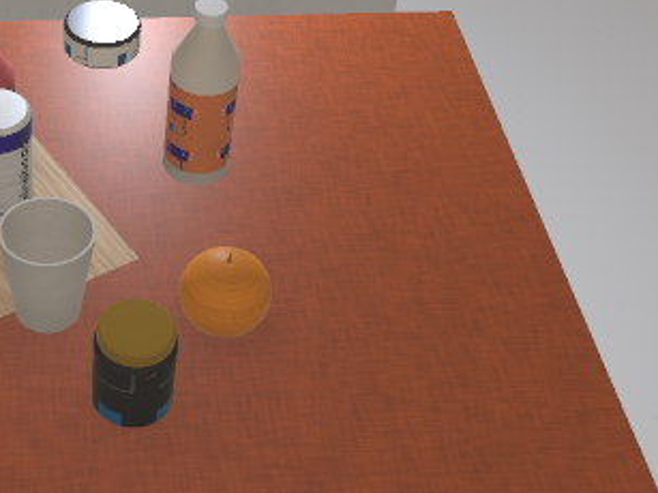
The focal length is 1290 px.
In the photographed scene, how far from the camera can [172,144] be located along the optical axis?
1.27 metres

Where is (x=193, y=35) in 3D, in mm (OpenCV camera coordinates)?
(-124, -194, 1193)

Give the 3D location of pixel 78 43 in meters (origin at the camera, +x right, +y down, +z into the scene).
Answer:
(-0.268, -0.219, 1.379)

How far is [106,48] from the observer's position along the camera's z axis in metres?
1.38

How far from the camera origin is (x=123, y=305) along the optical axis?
3.402ft

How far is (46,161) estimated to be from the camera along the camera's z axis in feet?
4.21

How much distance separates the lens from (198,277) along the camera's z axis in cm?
111.2

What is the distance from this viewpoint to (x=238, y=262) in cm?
111.9

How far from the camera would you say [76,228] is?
1115 mm

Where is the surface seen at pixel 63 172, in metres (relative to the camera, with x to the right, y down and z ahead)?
(-0.264, -0.075, 1.275)

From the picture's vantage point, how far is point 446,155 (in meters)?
1.38

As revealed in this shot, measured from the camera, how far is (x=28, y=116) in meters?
1.15
